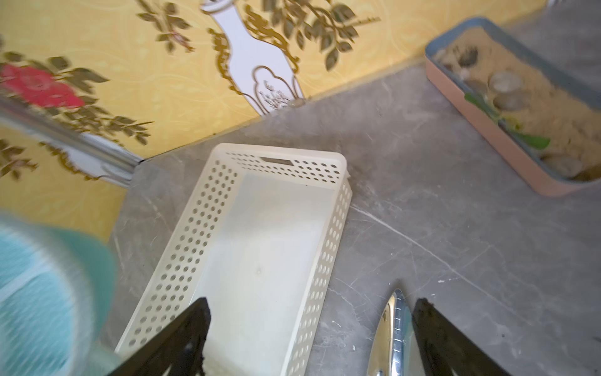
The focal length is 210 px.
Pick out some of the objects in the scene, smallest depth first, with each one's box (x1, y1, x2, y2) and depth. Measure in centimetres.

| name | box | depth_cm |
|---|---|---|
| green leaf | [509, 131, 551, 150] | 22.1 |
| stone | [493, 91, 530, 111] | 25.2 |
| stone | [488, 71, 524, 93] | 26.8 |
| green leaf | [271, 8, 283, 27] | 34.6 |
| green leaf | [284, 17, 295, 39] | 35.9 |
| white plastic basket | [116, 144, 352, 376] | 37.2 |
| green leaf | [320, 31, 334, 51] | 37.9 |
| green leaf | [337, 41, 352, 52] | 38.9 |
| green leaf | [48, 56, 70, 71] | 39.9 |
| green leaf | [325, 48, 339, 71] | 41.0 |

